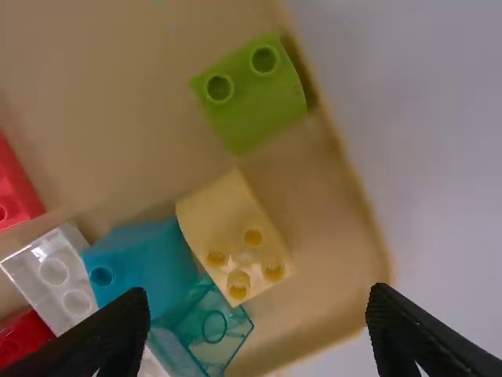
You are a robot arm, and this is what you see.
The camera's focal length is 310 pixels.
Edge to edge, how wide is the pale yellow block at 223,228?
3.3cm.
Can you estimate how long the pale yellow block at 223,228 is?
5.0cm.
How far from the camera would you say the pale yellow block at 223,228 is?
12.2cm.
